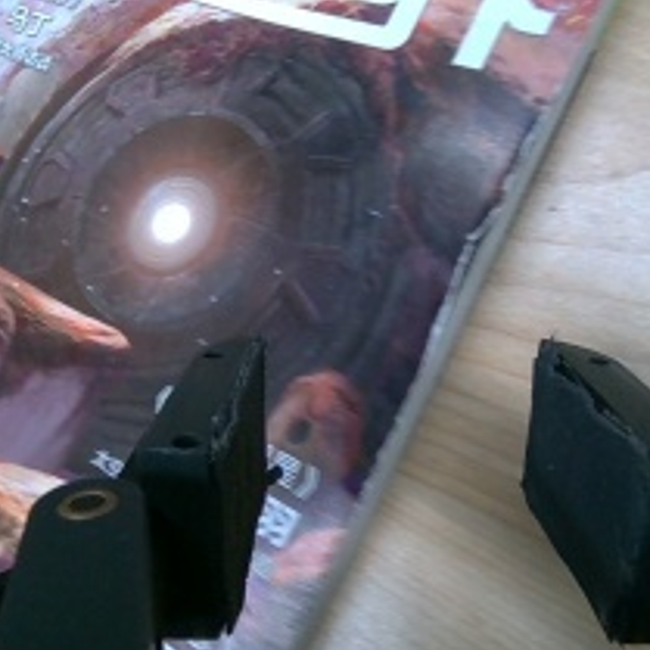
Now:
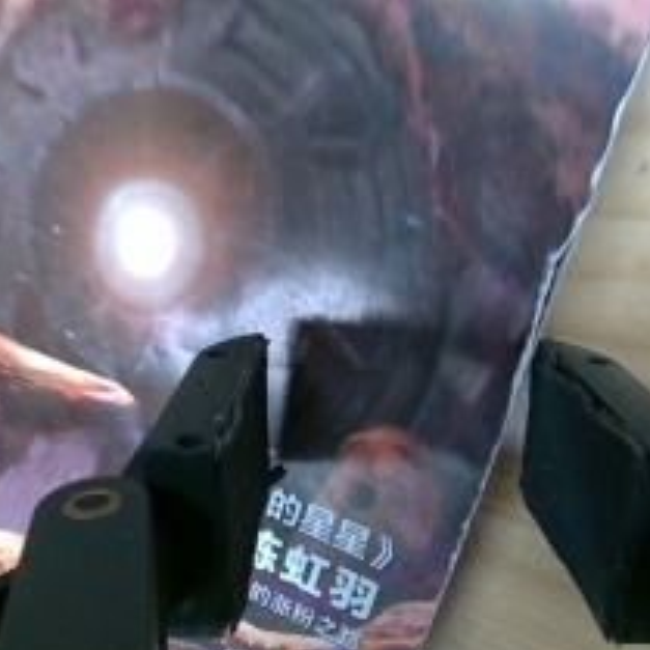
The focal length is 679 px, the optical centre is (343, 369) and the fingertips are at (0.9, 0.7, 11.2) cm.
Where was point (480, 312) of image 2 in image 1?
[415, 280]
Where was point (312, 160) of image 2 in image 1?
[309, 168]
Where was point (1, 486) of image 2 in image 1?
out of view
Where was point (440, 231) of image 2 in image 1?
[393, 220]
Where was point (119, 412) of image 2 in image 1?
[113, 354]
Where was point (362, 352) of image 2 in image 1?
[319, 309]
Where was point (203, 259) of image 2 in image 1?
[211, 236]
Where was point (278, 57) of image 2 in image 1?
[299, 102]
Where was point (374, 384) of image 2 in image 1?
[325, 335]
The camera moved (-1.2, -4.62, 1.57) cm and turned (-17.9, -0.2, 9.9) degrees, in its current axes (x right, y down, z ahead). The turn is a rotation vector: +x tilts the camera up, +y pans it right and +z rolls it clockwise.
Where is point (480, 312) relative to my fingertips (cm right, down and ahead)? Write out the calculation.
Match in image 1: (415, 280)
Lens distortion: small
Without the rotation = (415, 280) rotated by (17.9, 0.2, -9.9) degrees = (387, 35)
Shift in y = 35 − 312 = -277 px
Pixels from centre = 35 − 369 = -334 px
Depth = (focal length × move down − pixels from centre × move ahead) ÷ shift = (679 × (-4.62) − (-334) × 1.57) ÷ (-277) = (-3136.98 − (-524.38)) ÷ (-277) = -2612.6 ÷ (-277) = 9.4 cm
Right of the camera = (x − centre x) × depth ÷ focal length = (480 − 343) × 9.4 ÷ 679 = 1.9 cm
Down from the camera = (y − centre y) × depth ÷ focal length = (312 − 369) × 9.4 ÷ 679 = -0.8 cm
Offset = (right, down, depth) − fingertips = (1.9, -0.8, 9.4) − (0.9, 0.7, 11.2) = (1.0, -1.5, -1.8) cm
Between the fingers? no
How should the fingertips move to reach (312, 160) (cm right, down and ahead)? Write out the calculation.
Match in image 1: (309, 168)
Lens distortion: small
Without the rotation = (309, 168) rotated by (17.9, 0.2, -9.9) degrees = (246, -84)
Shift in y = -84 − 160 = -244 px
Pixels from centre = -84 − 369 = -453 px
Depth = (focal length × move down − pixels from centre × move ahead) ÷ shift = (679 × (-4.62) − (-453) × 1.57) ÷ (-244) = (-3136.98 − (-711.21)) ÷ (-244) = -2425.77 ÷ (-244) = 9.9 cm
Right of the camera = (x − centre x) × depth ÷ focal length = (312 − 343) × 9.9 ÷ 679 = -0.5 cm
Down from the camera = (y − centre y) × depth ÷ focal length = (160 − 369) × 9.9 ÷ 679 = -3.0 cm
Offset = (right, down, depth) − fingertips = (-0.5, -3.0, 9.9) − (0.9, 0.7, 11.2) = (-1.4, -3.7, -1.3) cm
Between the fingers? no
